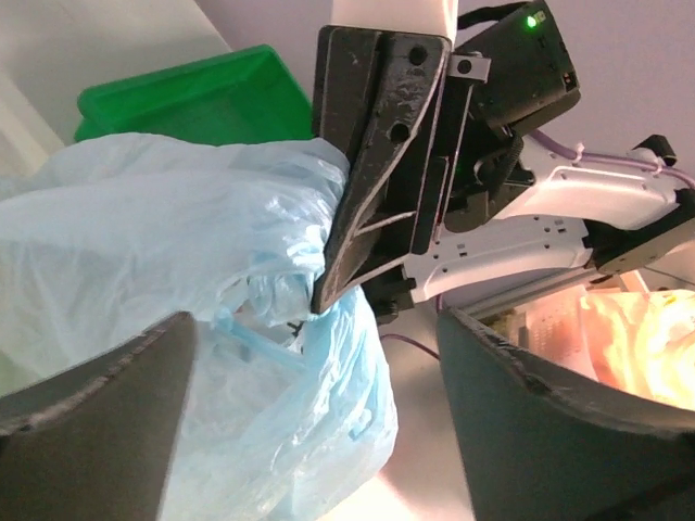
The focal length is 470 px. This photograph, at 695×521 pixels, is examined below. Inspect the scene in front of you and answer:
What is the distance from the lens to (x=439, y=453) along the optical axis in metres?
0.722

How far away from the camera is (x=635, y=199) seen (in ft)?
1.348

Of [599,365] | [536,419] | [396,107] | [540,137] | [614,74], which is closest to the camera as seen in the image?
[536,419]

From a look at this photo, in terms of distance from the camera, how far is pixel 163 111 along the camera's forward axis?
1.833ft

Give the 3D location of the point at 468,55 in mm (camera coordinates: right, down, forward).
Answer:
(52, -89, 205)

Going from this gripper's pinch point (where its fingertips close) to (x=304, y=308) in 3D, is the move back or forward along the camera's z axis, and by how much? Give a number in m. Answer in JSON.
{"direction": "forward", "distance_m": 0.023}

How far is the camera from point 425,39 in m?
0.192

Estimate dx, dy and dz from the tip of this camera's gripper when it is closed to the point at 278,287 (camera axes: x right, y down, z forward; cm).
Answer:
(-1.4, -1.0, 1.5)

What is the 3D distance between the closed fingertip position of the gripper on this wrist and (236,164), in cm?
7.7

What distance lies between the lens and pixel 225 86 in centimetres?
66.7

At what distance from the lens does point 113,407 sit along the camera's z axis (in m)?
0.087

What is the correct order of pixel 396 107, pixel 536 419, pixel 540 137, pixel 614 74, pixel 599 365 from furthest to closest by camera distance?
pixel 599 365, pixel 614 74, pixel 540 137, pixel 396 107, pixel 536 419

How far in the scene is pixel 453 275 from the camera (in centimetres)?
51.8

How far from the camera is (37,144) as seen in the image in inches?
16.46

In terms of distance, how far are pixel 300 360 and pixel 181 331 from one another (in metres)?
0.058

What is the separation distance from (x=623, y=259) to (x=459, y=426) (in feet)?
1.424

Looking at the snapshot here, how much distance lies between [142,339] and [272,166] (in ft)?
0.305

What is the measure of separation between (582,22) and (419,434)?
2.012 feet

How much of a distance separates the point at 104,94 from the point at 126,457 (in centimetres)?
42.7

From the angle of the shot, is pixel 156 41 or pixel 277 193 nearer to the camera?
pixel 277 193

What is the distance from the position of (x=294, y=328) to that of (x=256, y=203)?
1.99 inches

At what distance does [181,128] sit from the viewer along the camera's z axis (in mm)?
571

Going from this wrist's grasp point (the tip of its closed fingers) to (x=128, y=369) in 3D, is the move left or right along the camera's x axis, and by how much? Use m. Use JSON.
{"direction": "left", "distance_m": 0.035}

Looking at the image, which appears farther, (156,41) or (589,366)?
(589,366)

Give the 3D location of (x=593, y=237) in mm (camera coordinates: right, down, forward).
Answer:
(250, -24, 490)

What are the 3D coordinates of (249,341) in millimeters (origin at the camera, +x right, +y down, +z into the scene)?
(-37, 30, 172)

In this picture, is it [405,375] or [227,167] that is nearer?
[227,167]
